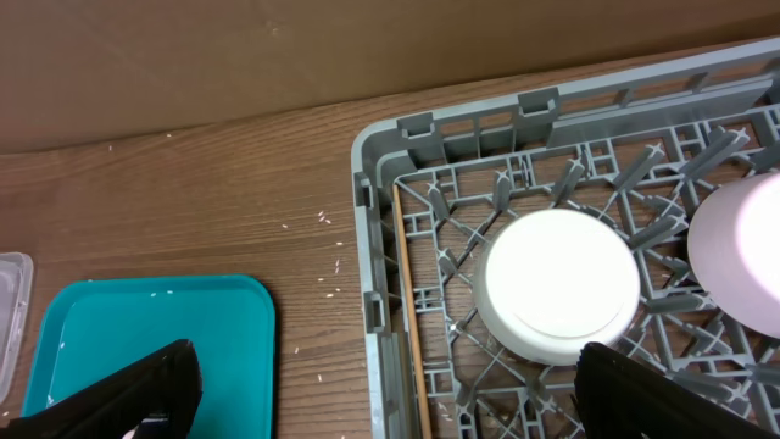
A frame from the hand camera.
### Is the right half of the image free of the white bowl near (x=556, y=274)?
No

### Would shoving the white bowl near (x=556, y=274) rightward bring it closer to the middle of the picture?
No

